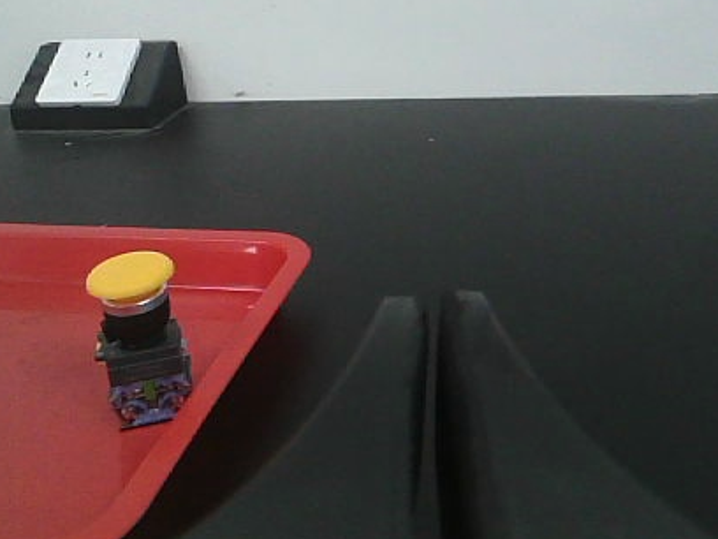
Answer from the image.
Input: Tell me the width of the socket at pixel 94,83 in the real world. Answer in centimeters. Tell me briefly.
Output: Around 8.9 cm across.
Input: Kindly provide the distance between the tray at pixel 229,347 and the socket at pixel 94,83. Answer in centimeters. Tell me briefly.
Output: Approximately 53.2 cm.
